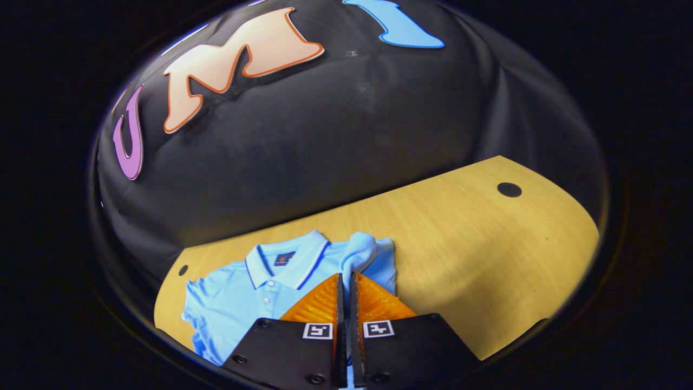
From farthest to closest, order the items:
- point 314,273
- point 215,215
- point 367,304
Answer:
1. point 215,215
2. point 314,273
3. point 367,304

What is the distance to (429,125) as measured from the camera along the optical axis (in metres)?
0.286

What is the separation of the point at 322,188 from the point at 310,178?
35 mm

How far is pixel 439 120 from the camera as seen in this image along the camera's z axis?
0.924 ft

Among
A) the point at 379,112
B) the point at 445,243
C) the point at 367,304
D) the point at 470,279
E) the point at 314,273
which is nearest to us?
the point at 367,304

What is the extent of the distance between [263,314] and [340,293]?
171 mm

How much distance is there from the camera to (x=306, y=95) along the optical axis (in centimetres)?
23.0

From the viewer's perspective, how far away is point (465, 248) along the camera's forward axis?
178mm

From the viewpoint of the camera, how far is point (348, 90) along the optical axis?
235mm

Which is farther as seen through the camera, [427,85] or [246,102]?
[427,85]

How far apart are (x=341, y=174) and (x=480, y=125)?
382 millimetres

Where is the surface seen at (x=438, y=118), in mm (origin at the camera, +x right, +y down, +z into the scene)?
(186, -185, 279)

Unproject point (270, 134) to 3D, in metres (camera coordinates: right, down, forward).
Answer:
(-0.131, -0.127, 0.257)

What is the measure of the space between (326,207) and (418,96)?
31.7 cm

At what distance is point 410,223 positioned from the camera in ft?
0.842

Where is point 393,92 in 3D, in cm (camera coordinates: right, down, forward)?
(8.2, -21.5, 24.3)

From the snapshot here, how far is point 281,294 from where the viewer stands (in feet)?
0.653

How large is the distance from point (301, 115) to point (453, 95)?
0.318m

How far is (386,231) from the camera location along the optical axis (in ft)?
0.853

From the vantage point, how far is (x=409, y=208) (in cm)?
28.9

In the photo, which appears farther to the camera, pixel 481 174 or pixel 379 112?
pixel 481 174

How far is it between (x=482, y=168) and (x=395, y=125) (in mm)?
254

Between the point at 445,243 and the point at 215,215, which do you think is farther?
the point at 215,215
